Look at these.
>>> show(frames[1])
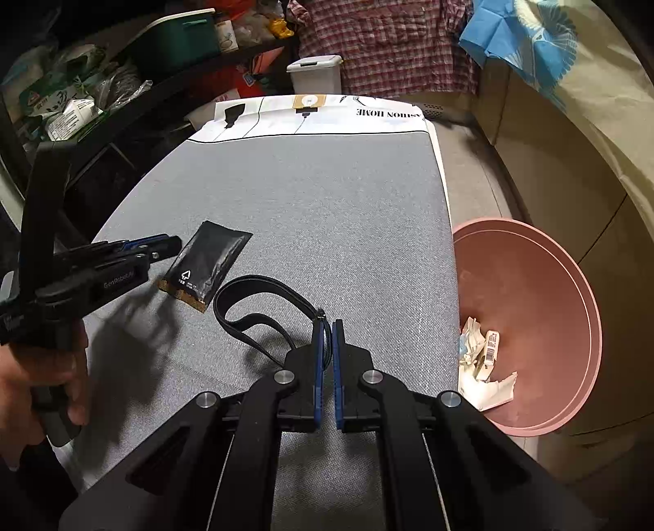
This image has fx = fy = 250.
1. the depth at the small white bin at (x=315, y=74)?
750 millimeters
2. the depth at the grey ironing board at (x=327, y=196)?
247 millimeters
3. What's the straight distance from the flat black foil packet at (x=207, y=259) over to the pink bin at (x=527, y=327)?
449 millimeters
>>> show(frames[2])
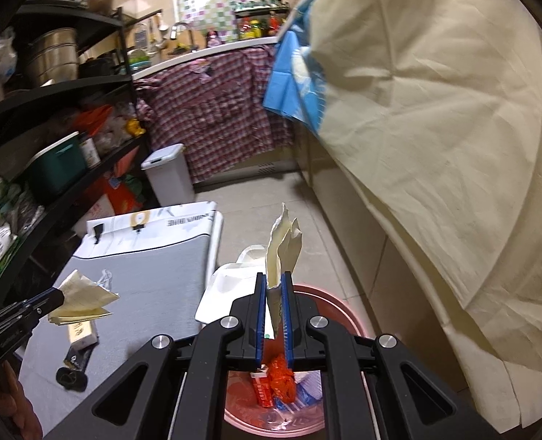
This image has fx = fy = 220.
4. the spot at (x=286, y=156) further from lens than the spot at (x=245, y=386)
yep
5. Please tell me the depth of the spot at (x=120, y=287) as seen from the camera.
350 millimeters
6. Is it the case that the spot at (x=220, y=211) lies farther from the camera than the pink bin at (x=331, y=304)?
yep
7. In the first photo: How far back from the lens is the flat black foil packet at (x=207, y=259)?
219 millimeters
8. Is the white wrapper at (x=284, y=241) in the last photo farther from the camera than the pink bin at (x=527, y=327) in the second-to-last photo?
nope
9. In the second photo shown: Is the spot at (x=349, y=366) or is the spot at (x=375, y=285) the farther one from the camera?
the spot at (x=375, y=285)
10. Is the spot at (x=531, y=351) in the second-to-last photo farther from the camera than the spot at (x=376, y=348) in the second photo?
yep
